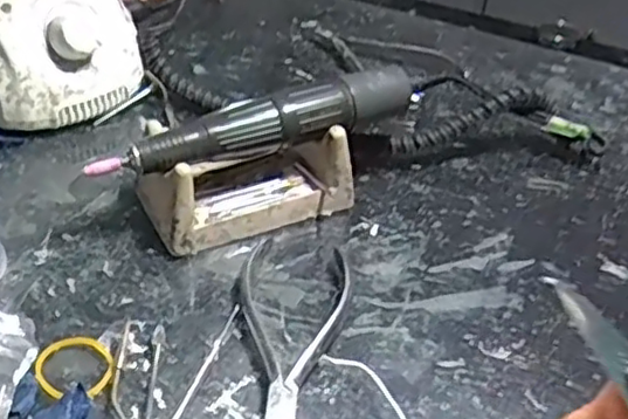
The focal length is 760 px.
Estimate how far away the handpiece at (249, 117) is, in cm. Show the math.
Endpoints: (84, 169), (413, 85)
Actual size ≈ 16.3 cm
Apparent size = √((413 − 84)² + (169 − 85)²) = 340 px
Distance = focal length × actual size ÷ apparent size = 760 × 16.3 ÷ 340 = 36.4 cm
